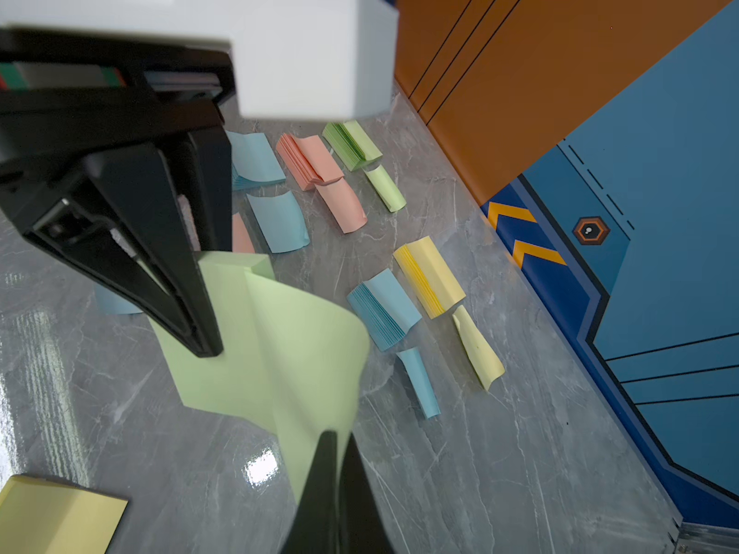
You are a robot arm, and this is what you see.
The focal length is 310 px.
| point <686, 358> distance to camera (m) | 0.496 |
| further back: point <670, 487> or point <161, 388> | point <670, 487> |
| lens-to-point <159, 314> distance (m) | 0.115 |
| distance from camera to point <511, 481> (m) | 0.404 |
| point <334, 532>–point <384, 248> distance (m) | 0.405 |
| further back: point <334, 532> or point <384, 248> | point <384, 248> |
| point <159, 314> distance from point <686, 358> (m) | 0.659 |
